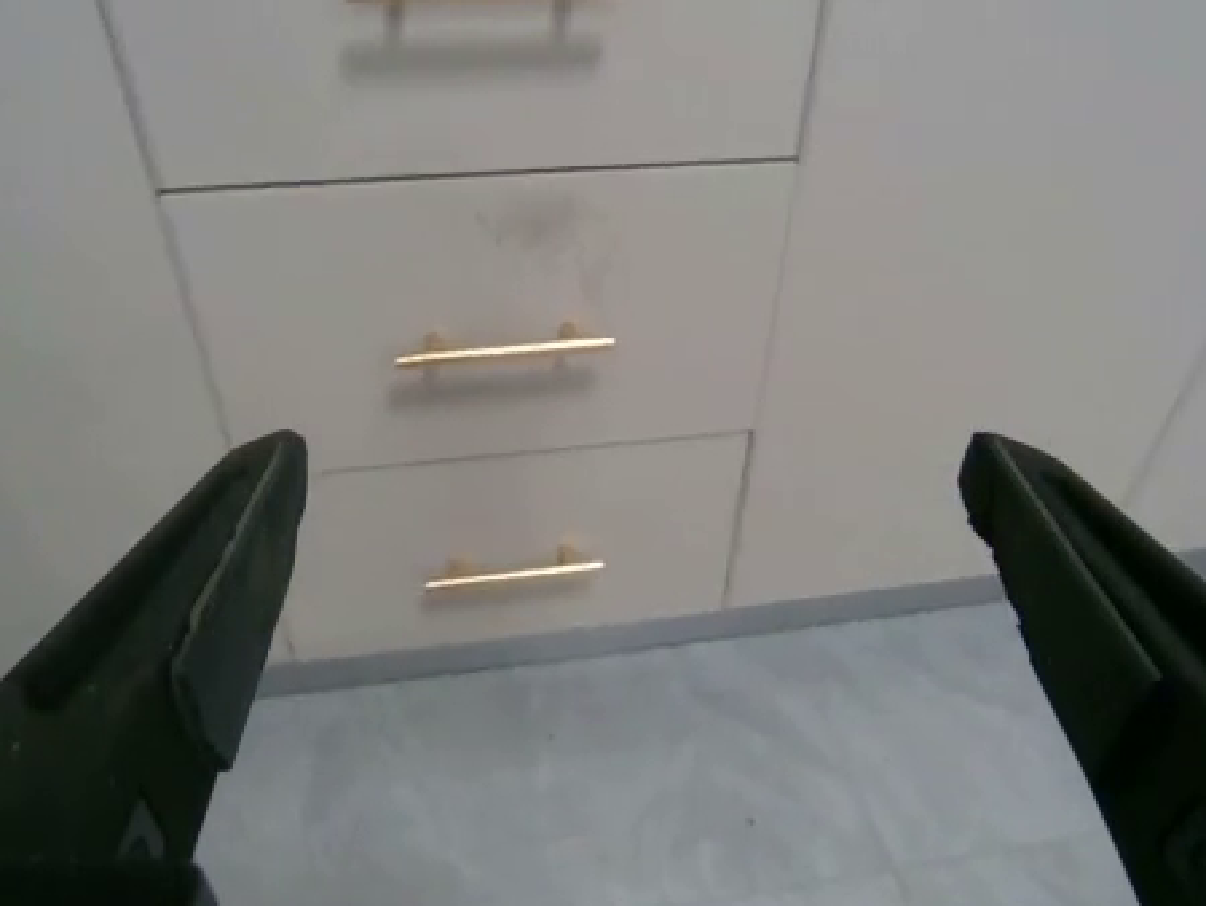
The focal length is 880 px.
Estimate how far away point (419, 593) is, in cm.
75.4
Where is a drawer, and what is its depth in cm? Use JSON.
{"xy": [314, 87], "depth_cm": 47.5}
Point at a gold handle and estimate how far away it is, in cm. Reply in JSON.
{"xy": [462, 574], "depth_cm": 74.4}
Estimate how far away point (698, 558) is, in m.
0.783
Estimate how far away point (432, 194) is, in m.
0.527
